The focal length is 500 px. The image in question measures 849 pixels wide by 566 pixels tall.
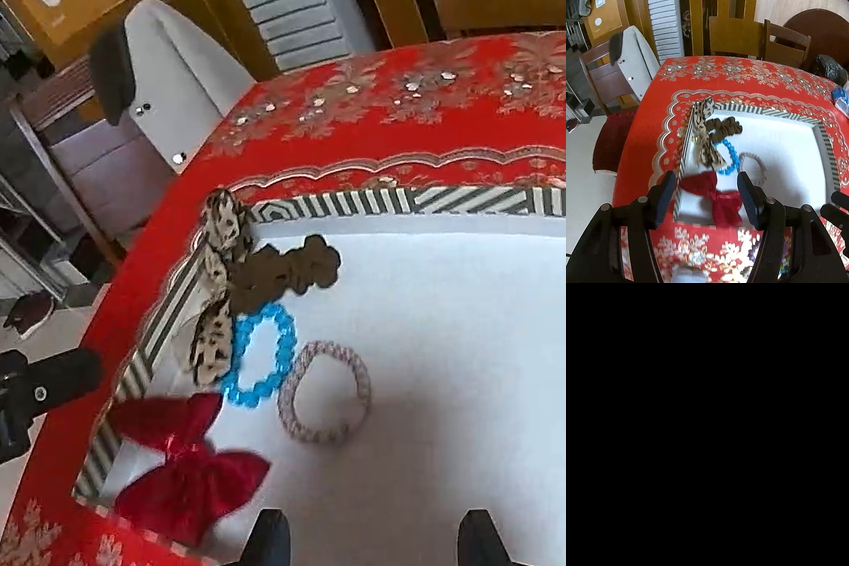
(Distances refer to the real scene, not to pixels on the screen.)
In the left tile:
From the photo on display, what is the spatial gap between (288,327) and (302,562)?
0.458 ft

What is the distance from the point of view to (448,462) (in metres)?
0.21

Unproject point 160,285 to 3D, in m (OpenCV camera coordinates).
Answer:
(-0.103, -0.001, 0.417)

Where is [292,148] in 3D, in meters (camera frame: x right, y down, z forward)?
(0.006, -0.130, 0.471)

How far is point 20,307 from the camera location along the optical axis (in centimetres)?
238.4

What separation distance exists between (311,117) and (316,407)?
1.111 feet

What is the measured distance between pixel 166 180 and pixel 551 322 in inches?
34.00

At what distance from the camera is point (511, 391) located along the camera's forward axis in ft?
0.70

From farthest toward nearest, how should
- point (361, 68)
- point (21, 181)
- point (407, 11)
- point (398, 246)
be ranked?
point (21, 181), point (407, 11), point (361, 68), point (398, 246)

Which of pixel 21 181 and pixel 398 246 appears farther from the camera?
pixel 21 181

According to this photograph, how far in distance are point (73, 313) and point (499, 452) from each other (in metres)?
2.16

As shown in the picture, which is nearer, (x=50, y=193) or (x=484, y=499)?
(x=484, y=499)

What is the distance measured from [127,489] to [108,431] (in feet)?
0.21

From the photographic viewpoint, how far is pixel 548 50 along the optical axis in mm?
426

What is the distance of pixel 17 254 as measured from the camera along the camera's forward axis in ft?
6.75

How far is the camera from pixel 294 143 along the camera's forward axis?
18.78 inches

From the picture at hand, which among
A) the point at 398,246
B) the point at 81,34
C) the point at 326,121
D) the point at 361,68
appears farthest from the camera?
the point at 81,34

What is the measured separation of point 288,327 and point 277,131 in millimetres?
284

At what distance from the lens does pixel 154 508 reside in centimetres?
21.9

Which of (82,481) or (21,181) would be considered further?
(21,181)

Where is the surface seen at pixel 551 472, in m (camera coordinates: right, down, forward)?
(0.114, 0.078, 0.181)

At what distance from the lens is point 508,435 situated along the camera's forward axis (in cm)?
20.1

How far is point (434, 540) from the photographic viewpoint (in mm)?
185
